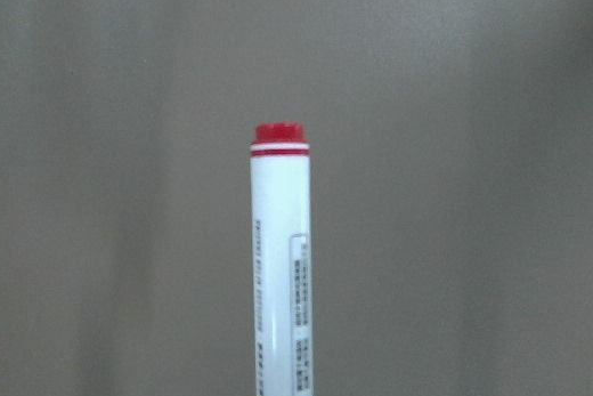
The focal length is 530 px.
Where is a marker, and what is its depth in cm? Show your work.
Position in the image: (281, 148)
Opposite edges: (254, 295), (310, 294)
Apparent size = √((310 - 254)² + (295 - 294)²) = 56 px
True size ≈ 1.3 cm
Depth = focal length · true size / apparent size = 530 · 1.3 / 56 = 12.3 cm
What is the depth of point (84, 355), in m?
0.253
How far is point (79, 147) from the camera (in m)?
0.256
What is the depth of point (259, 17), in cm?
26.5
